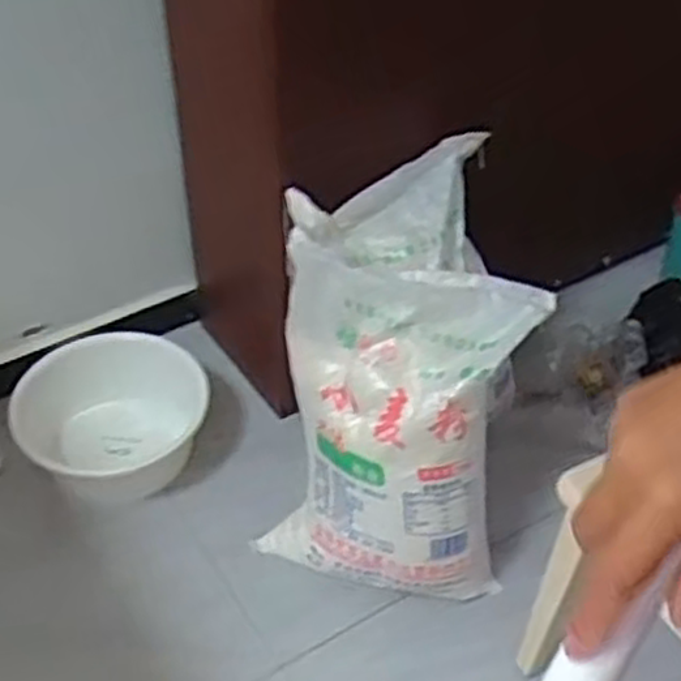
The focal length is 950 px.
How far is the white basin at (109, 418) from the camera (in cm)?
176.1
